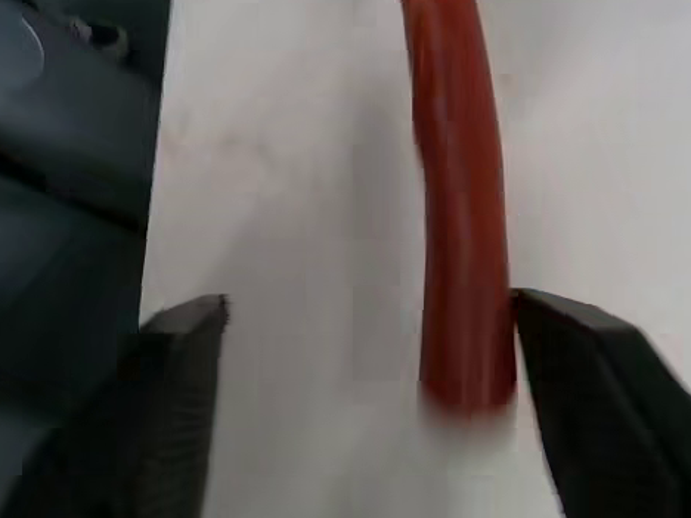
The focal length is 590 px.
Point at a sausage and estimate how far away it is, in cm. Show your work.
Position in the image: (468, 369)
Edge pixels: (426, 189), (503, 185)
Apparent size = √((503 - 426)² + (189 - 185)²) = 77 px
True size ≈ 1.3 cm
Distance from the camera = focal length · true size / apparent size = 590 · 1.3 / 77 = 10.0 cm
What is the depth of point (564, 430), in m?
0.079
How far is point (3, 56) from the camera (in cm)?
30.7
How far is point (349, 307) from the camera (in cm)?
15.6
